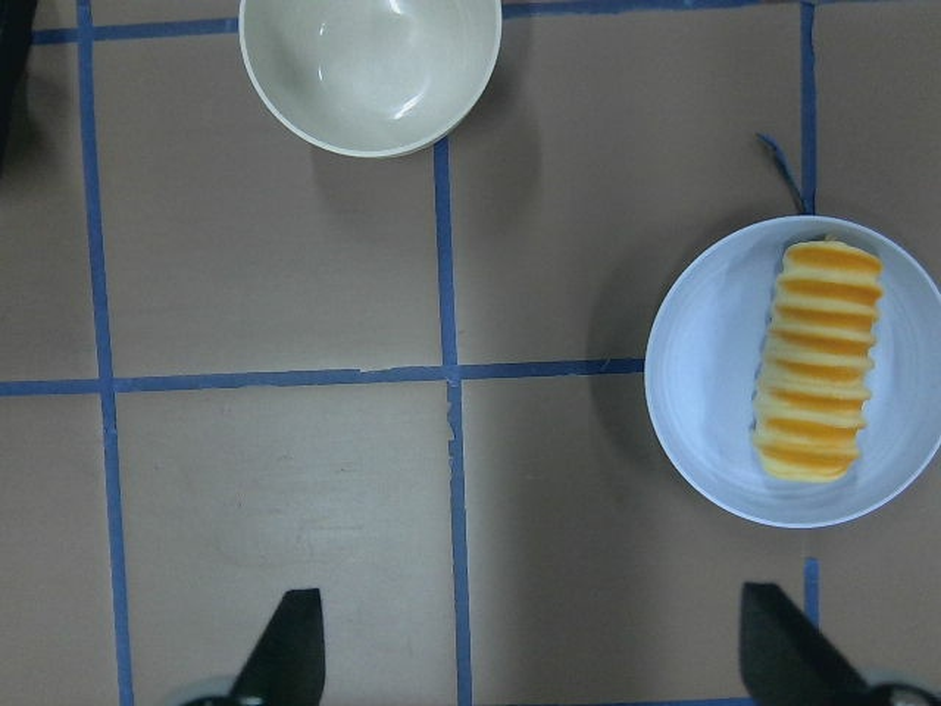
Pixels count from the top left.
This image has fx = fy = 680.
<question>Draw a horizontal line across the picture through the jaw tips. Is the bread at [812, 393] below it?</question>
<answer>Nope.</answer>
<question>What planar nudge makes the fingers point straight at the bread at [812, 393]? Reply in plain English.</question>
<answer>Slide 7.5 inches right and 0.2 inches up.</answer>
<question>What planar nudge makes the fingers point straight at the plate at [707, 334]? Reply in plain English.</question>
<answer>Slide 5.6 inches right and 1.5 inches up.</answer>
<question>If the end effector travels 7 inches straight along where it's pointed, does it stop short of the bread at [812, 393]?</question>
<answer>yep</answer>
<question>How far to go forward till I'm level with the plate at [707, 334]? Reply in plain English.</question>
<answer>12.0 inches or so.</answer>
